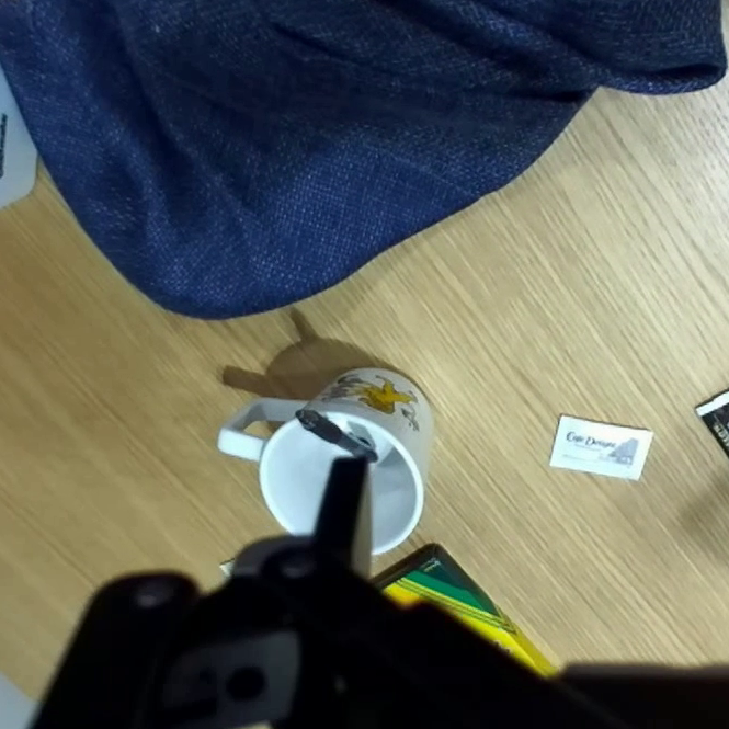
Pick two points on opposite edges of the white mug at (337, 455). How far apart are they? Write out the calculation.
True span ~ 12.4 cm
Edge pixels: (219, 441), (428, 467)
Apparent span = sqrt((428 - 219)**2 + (467 - 441)**2) = 211 px
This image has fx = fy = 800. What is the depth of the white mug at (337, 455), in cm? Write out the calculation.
Distance = focal length * true span / apparent span = 800 * 12.4 / 211 = 47.0 cm
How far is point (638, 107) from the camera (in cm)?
42.1
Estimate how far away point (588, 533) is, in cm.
54.4
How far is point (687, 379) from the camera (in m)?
0.48
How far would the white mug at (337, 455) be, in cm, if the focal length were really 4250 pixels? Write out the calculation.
Distance = focal length * true span / apparent span = 4250 * 12.4 / 211 = 249.8 cm
